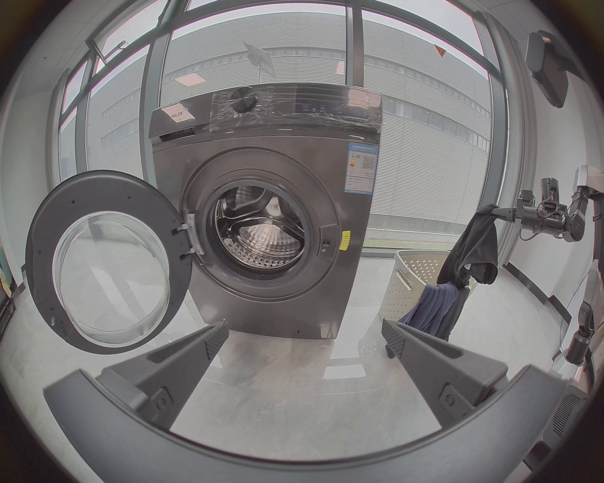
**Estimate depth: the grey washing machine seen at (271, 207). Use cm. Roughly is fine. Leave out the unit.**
67

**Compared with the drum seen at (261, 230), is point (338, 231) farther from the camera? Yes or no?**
No.

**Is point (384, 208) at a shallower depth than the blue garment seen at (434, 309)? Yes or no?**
No.

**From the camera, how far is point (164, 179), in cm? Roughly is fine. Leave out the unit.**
35

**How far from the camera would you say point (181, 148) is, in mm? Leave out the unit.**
316

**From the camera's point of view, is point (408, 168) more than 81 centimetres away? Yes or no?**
Yes.

